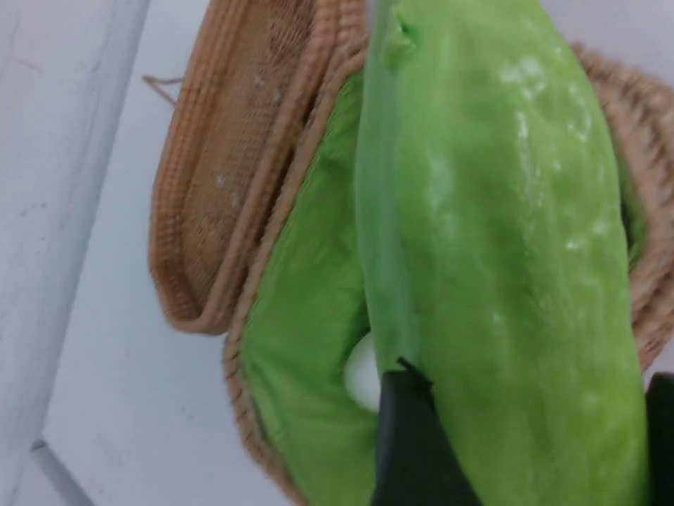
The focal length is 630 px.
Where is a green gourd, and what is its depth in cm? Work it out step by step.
Pixel: (492, 250)
Edges: (362, 269), (625, 239)
Apparent size = √((625 - 362)² + (269 - 239)²) = 265 px
True size ≈ 4.1 cm
Distance = focal length × true size / apparent size = 630 × 4.1 / 265 = 9.7 cm
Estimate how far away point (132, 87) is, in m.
0.57
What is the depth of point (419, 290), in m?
0.10
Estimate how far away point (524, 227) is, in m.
0.09
